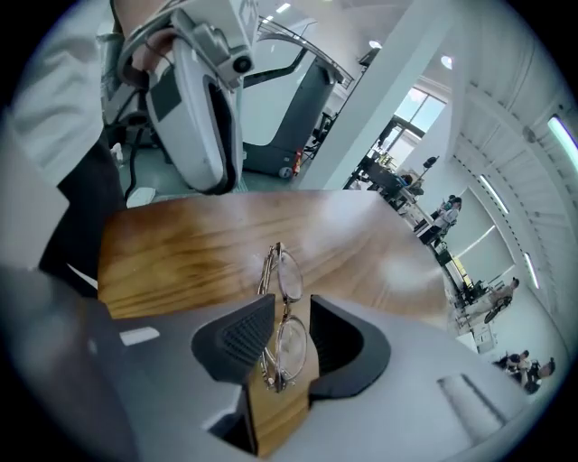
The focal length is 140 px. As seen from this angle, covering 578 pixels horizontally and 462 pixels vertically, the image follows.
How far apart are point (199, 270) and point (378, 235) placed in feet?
1.348

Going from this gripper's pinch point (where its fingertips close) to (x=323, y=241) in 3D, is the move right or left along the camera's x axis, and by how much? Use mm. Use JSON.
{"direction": "right", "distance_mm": 66}

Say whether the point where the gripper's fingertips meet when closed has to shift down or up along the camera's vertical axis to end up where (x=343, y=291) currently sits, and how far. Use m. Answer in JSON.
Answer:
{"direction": "down", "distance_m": 0.038}

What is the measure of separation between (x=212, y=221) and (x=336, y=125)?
102.5cm

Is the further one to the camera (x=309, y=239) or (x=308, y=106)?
(x=308, y=106)

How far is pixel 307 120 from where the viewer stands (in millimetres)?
888

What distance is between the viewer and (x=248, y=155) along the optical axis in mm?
946

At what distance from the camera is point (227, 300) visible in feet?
0.400

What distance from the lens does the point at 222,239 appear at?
6.37 inches

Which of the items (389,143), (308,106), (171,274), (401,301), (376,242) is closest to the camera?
(171,274)

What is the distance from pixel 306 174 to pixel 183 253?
111.8 centimetres

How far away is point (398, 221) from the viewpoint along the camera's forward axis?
1.781 feet

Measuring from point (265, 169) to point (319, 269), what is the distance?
108.4 centimetres

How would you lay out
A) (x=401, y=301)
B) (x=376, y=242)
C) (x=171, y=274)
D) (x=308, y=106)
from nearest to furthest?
(x=171, y=274)
(x=401, y=301)
(x=376, y=242)
(x=308, y=106)

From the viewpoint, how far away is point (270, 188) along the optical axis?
107.0cm

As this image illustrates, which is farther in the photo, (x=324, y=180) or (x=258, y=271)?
(x=324, y=180)

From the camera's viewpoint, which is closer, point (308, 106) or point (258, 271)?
point (258, 271)

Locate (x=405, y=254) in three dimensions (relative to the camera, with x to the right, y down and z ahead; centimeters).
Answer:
(37.1, 8.3, 35.7)

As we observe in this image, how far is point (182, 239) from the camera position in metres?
0.139

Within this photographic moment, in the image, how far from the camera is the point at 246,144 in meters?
0.874

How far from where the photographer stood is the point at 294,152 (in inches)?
42.47

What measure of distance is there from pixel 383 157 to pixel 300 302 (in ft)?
5.492

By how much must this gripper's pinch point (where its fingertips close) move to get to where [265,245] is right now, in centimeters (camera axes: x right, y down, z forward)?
(-2.6, -3.0, 7.6)

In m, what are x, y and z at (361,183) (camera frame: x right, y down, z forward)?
(1.460, -0.928, 2.528)

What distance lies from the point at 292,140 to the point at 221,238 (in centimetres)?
109.3

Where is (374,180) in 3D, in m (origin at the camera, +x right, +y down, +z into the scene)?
(0.801, -0.459, 1.142)

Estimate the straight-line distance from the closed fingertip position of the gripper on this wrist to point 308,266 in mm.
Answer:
87
